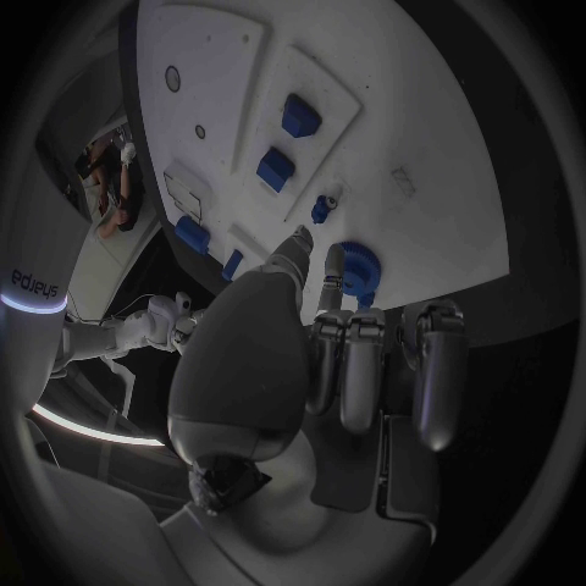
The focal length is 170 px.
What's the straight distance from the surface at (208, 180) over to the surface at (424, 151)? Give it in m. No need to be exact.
approx 0.21 metres
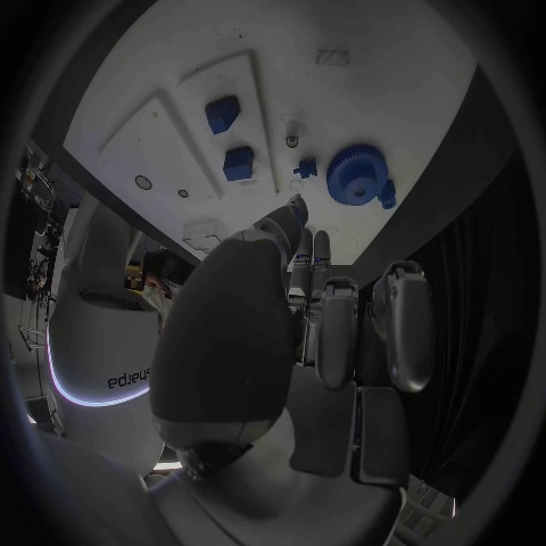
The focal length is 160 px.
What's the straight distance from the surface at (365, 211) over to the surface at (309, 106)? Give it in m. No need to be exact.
approx 0.13 metres
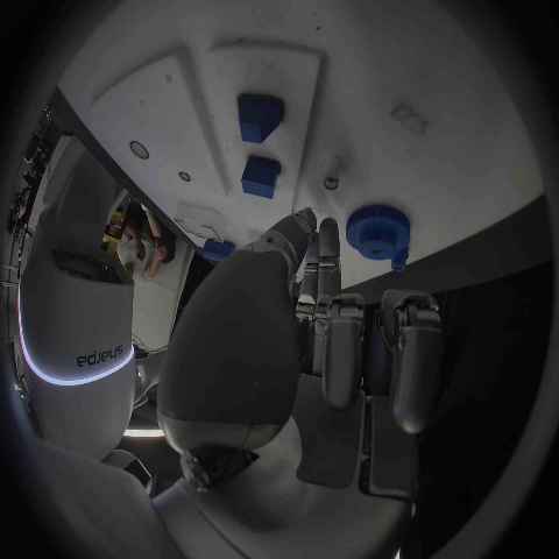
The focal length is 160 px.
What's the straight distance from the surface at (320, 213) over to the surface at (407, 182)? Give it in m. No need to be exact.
approx 0.08 metres
